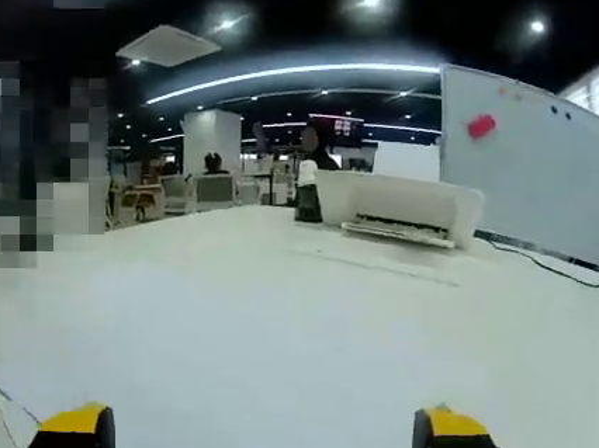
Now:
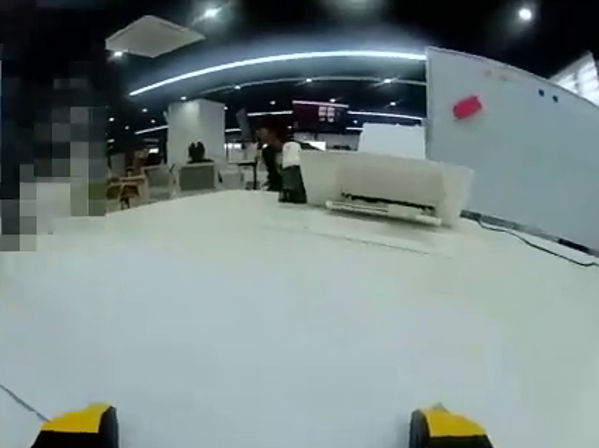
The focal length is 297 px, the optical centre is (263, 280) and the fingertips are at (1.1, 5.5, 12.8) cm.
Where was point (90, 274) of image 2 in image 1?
[104, 294]
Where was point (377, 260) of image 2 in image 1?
[389, 284]
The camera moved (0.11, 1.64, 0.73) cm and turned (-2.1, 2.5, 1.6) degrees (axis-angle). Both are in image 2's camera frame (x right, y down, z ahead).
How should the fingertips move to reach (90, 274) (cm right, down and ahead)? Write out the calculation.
Same point in image 1: (104, 294)
Lens distortion: too large to triangulate
Estimated depth ≈ 28.0 cm
Right of the camera ≈ -18.5 cm
Down from the camera ≈ -0.7 cm
From the fingertips = (right, down, depth) - fingertips = (-18.5, -0.7, 28.0) - (1.1, 5.5, 12.8) = (-19.6, -6.2, 15.2) cm
Would the fingertips close on that exact spot? no
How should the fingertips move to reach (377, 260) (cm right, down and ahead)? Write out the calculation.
Same point in image 1: (389, 284)
Lens distortion: too large to triangulate
Estimated depth ≈ 33.8 cm
Right of the camera ≈ 13.7 cm
Down from the camera ≈ -2.5 cm
From the fingertips = (right, down, depth) - fingertips = (13.7, -2.5, 33.8) - (1.1, 5.5, 12.8) = (12.6, -8.0, 21.0) cm
Would the fingertips close on that exact spot? no
